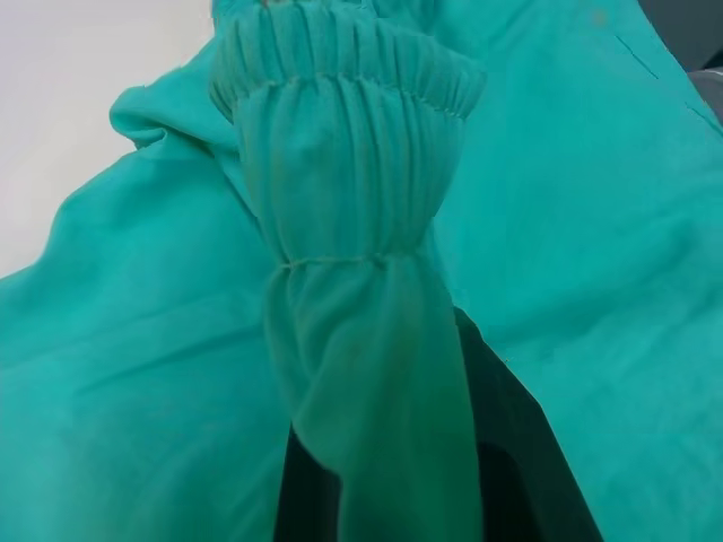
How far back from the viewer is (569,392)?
0.128 m

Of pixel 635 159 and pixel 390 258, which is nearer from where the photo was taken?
pixel 390 258

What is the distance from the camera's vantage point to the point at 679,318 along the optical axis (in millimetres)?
136

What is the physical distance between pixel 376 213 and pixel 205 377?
0.083 metres

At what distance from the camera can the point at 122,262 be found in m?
0.134

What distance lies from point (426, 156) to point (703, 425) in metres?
0.122

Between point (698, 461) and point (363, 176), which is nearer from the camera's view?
point (363, 176)

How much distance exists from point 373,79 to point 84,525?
0.127 meters

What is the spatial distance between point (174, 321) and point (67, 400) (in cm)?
3.5

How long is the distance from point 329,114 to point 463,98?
27 mm

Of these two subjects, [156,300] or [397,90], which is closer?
[397,90]

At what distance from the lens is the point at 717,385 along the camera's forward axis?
12.9 cm

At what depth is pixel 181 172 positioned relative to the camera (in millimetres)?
141

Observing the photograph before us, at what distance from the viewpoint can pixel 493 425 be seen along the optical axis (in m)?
0.062

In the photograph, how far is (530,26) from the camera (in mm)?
166

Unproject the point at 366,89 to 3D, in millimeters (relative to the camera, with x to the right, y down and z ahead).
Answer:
(1, -28, 67)

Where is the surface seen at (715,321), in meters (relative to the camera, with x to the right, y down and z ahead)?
(0.110, 0.015, 0.136)

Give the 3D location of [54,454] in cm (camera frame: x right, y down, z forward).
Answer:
(-8.3, 4.9, 11.8)

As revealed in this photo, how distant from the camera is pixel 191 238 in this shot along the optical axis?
0.448 feet

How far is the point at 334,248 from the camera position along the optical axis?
2.56 inches
